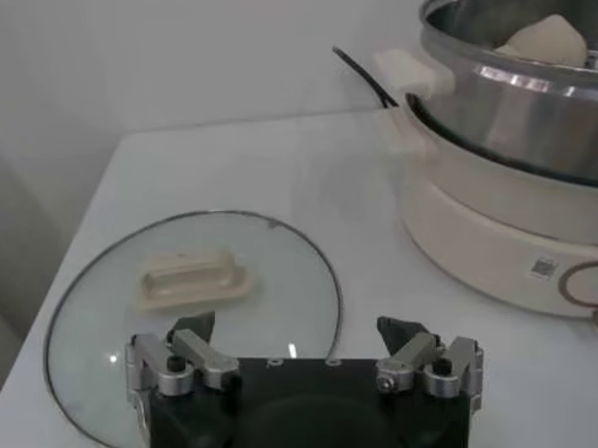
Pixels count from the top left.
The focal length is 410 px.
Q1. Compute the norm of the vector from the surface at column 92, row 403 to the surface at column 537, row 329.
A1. 39.3 centimetres

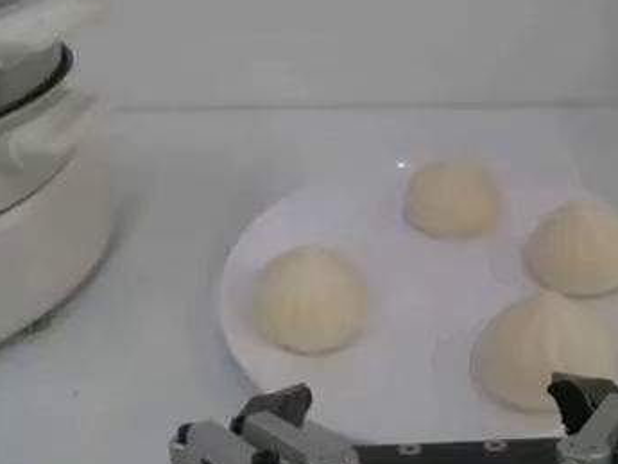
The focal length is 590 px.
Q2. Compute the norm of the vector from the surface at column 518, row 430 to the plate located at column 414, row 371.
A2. 7.4 centimetres

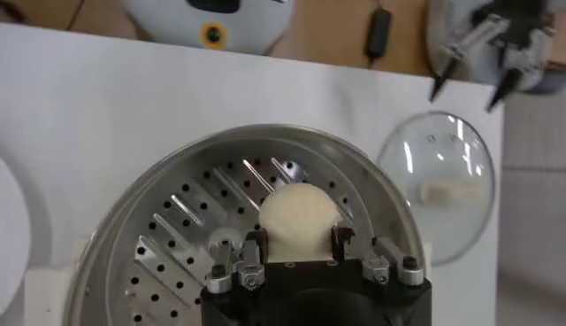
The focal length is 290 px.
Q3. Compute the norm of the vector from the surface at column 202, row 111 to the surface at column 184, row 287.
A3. 24.4 centimetres

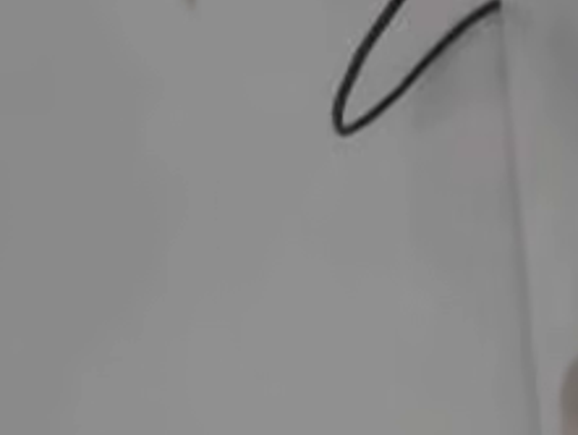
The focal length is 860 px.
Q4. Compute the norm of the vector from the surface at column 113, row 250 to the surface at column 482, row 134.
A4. 27.1 centimetres

